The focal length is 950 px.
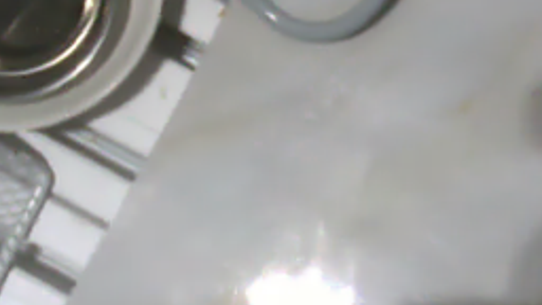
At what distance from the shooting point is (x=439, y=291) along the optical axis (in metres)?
0.321

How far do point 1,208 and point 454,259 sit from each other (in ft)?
0.521

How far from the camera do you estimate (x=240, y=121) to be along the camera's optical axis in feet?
1.106

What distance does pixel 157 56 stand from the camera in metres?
0.347

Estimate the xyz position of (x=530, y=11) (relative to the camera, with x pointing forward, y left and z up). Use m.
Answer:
(0.322, -0.088, 0.048)

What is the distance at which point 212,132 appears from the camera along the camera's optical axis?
1.111ft

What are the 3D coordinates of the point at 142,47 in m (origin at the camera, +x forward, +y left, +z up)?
(0.326, 0.042, 0.034)

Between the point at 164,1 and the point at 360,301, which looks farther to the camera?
the point at 164,1

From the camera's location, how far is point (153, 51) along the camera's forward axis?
0.347 metres

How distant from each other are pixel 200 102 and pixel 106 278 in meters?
0.069

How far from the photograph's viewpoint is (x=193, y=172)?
33.9cm

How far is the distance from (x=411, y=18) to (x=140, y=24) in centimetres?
9.1

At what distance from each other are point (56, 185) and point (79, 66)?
0.146 ft

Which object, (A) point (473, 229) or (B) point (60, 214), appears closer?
(A) point (473, 229)

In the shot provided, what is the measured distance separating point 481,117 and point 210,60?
0.096 metres

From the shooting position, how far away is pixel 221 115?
33.9 centimetres

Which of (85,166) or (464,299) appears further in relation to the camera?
(85,166)

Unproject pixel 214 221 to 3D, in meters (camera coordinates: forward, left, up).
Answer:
(0.336, 0.019, -0.024)

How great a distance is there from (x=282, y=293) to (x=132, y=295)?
0.052m

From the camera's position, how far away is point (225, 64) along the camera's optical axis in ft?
1.114

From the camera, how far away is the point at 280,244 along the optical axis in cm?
33.2
